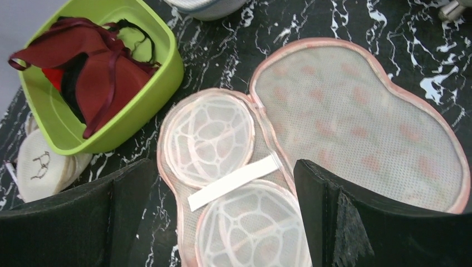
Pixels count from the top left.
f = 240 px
| remaining fingertip advance to the laundry bag seen at (325, 112) | 6.3 in |
| the green tub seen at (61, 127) z-depth | 17.2 in |
| fingertip-to-green tub lateral offset | 12.1 in left |
| side shift to align with the laundry bag seen at (325, 112) | 5.4 in right |
